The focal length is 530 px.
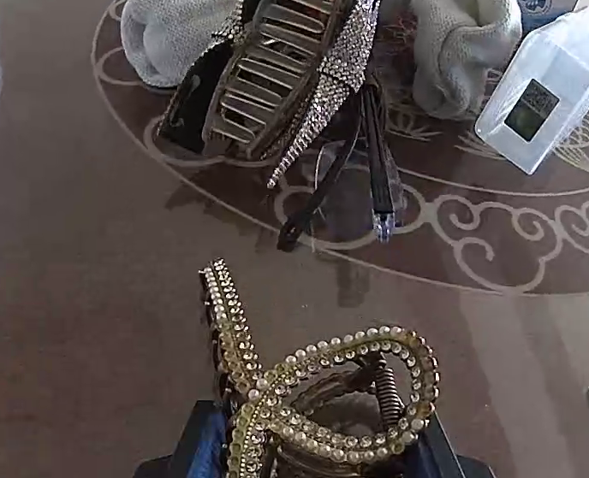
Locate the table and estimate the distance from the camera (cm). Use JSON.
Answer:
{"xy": [48, 288], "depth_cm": 15.1}

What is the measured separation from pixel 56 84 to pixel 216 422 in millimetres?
179

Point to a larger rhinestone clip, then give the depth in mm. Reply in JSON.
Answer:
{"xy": [296, 49], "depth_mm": 171}

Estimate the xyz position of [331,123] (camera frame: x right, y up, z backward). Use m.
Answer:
(0.014, 0.043, -0.192)

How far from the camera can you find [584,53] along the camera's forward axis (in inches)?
7.14

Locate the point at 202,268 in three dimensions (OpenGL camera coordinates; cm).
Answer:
(-2.9, -0.9, -16.3)

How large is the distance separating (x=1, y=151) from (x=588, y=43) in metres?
0.24

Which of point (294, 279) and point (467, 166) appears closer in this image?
point (294, 279)

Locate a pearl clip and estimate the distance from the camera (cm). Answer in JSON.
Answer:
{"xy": [296, 416], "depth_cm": 11.0}

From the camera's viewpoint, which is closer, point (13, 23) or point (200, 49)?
point (200, 49)

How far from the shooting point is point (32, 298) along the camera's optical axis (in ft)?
0.49

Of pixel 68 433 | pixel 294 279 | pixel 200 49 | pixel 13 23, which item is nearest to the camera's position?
pixel 68 433

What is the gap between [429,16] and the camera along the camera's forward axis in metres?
0.19

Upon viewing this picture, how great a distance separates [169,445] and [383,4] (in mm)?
189

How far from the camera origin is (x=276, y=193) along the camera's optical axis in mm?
187

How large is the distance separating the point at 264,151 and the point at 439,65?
0.08 m

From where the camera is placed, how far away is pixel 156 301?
15.4 centimetres

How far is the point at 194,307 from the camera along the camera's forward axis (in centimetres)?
15.4

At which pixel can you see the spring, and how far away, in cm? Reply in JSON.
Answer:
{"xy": [390, 386], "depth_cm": 12.0}

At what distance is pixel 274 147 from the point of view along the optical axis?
182 millimetres

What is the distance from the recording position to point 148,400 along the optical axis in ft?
0.44
